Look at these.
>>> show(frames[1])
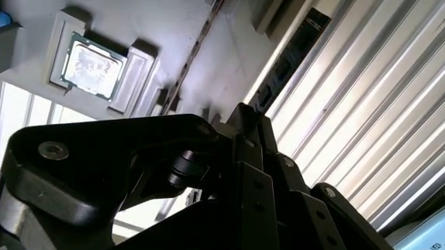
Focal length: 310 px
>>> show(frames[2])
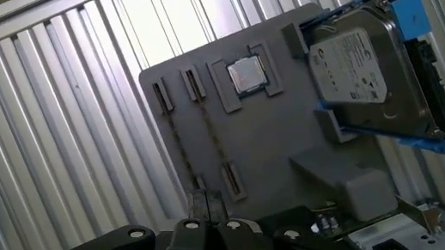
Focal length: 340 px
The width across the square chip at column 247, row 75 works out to 3.3 centimetres.
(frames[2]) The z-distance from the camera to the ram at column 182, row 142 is 36.0 centimetres.
